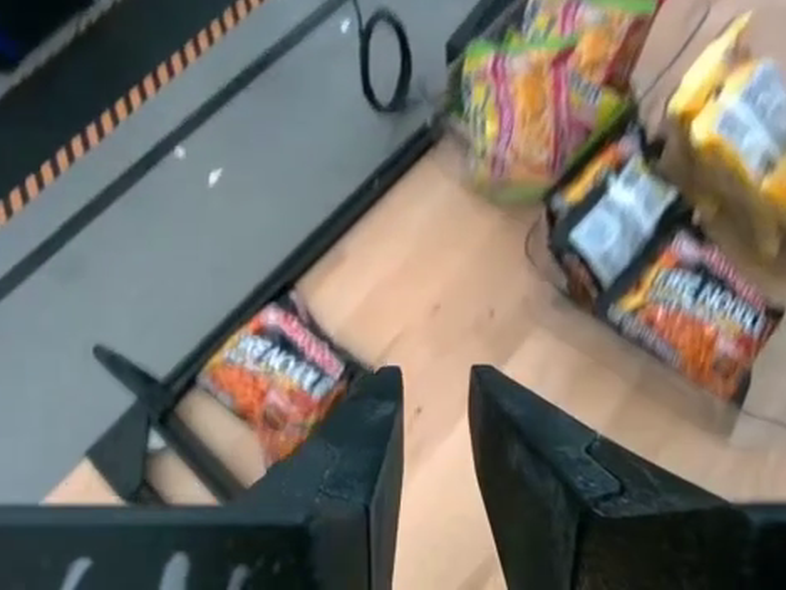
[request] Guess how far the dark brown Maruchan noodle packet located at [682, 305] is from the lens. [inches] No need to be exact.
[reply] around 17 in
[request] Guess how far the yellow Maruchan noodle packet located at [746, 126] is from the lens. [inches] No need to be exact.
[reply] around 18 in
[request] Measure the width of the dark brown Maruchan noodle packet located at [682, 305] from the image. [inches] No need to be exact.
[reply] around 5 in
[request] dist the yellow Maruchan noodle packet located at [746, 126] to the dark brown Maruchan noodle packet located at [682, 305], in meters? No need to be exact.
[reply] around 0.17 m
